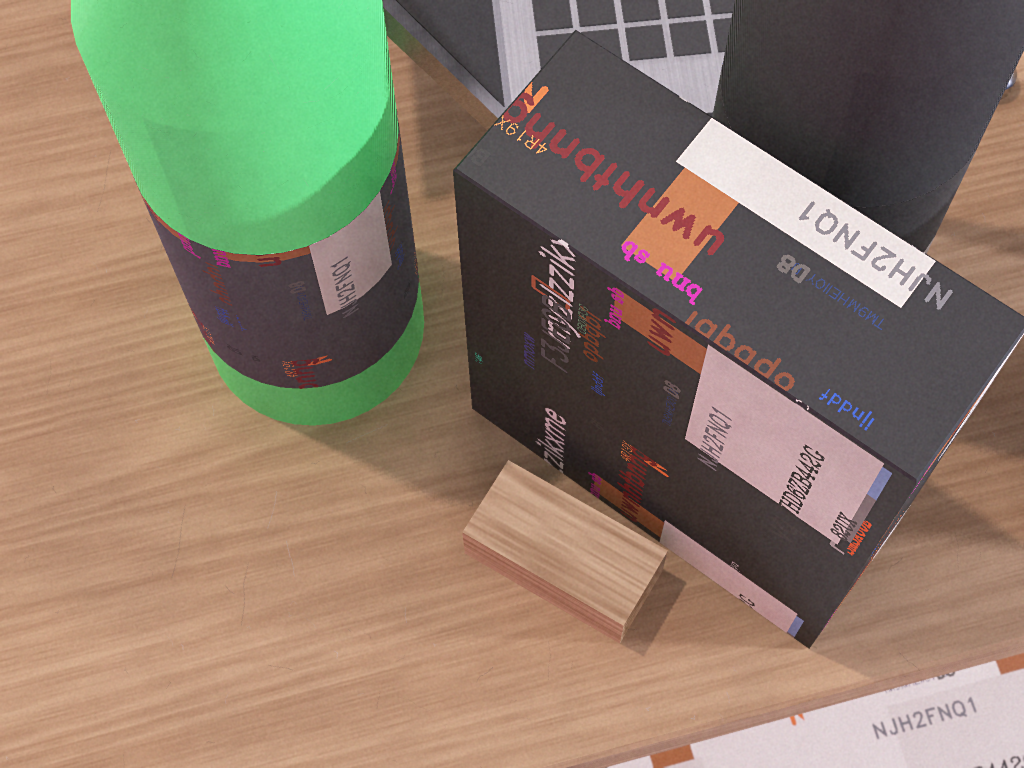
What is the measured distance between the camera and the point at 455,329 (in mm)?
715

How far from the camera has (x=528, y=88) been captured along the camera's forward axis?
1.731 feet

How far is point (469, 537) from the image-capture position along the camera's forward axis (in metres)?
0.66

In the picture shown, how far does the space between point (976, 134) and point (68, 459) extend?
1.210ft

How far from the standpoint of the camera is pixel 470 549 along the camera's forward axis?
670 millimetres

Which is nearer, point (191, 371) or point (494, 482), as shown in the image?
point (494, 482)

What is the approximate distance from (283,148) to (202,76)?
0.118 ft

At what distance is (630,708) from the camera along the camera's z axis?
2.157 feet

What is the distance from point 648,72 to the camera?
2.444 ft

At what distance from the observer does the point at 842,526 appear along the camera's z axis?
0.54m

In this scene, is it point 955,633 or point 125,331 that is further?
point 125,331

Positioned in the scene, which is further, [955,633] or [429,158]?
[429,158]

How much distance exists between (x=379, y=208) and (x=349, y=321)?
6.1cm

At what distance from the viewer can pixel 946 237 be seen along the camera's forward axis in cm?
72.9

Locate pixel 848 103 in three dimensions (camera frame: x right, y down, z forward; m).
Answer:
(0.097, -0.081, 0.507)

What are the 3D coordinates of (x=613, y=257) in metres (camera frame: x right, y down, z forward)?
(0.029, -0.036, 0.507)

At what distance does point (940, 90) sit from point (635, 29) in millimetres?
273
